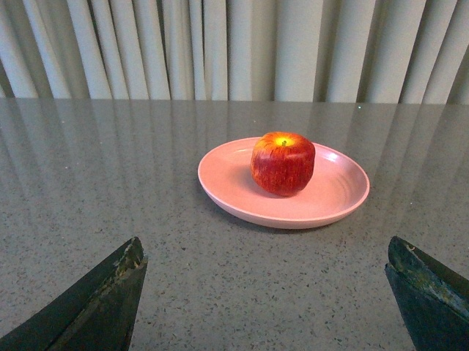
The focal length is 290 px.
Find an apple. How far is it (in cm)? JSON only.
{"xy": [282, 160], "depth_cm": 29.7}
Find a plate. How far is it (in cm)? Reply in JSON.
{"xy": [338, 188], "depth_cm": 34.9}
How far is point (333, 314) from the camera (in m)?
0.209
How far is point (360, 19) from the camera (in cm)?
61.3
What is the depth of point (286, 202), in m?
0.329
